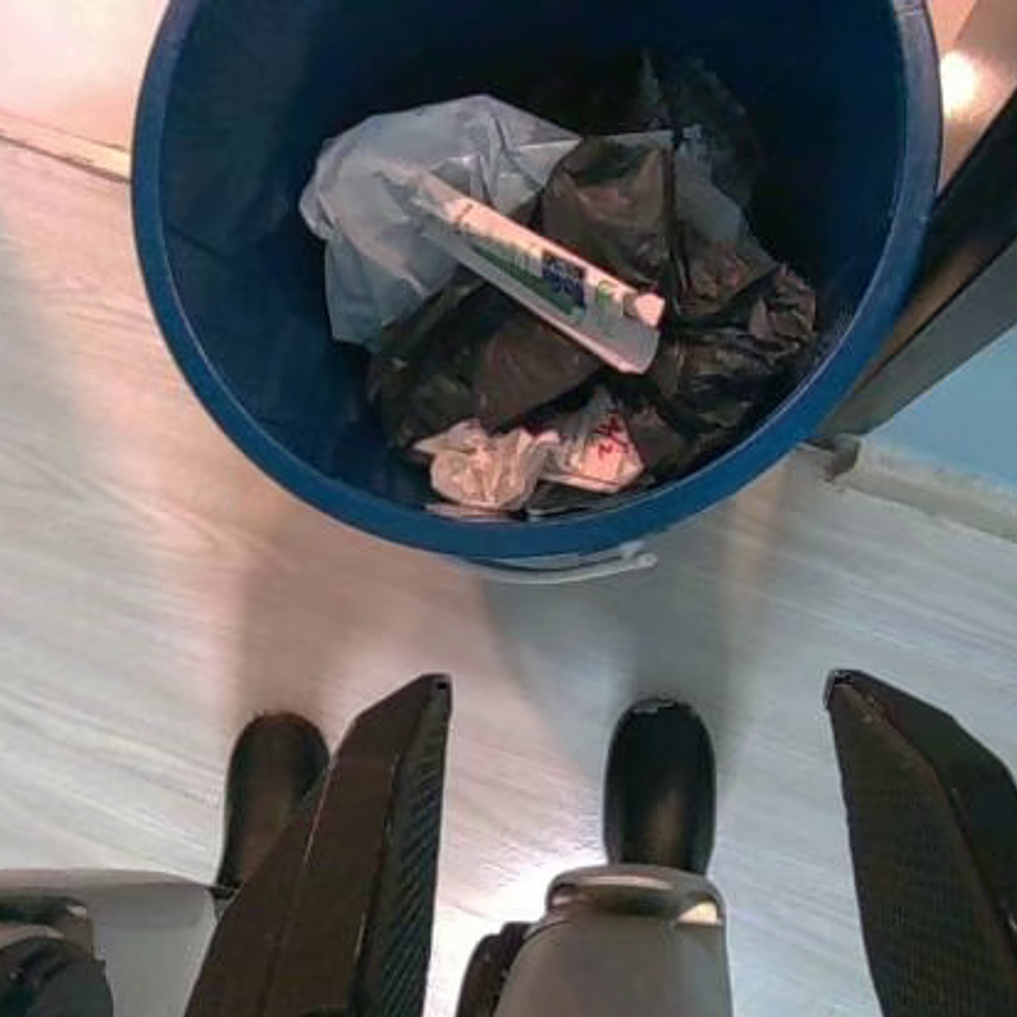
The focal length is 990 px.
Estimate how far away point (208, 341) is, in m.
0.376
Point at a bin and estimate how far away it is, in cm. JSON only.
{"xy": [252, 80], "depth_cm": 40.9}
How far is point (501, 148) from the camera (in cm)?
46.5
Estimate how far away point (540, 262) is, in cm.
42.6
